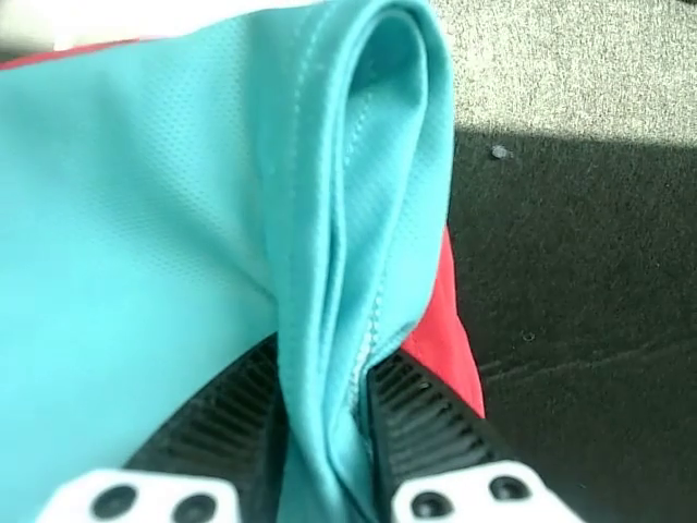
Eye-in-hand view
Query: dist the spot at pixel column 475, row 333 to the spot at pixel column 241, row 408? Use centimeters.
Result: Approx. 14.4 cm.
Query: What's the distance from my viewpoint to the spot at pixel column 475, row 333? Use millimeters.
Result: Approx. 219 mm.
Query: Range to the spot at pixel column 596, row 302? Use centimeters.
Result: Approx. 23.6 cm.
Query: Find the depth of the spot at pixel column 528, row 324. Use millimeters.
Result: Approx. 226 mm.
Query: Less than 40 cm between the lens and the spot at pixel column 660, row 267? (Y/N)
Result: Y.
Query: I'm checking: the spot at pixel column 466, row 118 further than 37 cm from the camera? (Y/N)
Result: N.
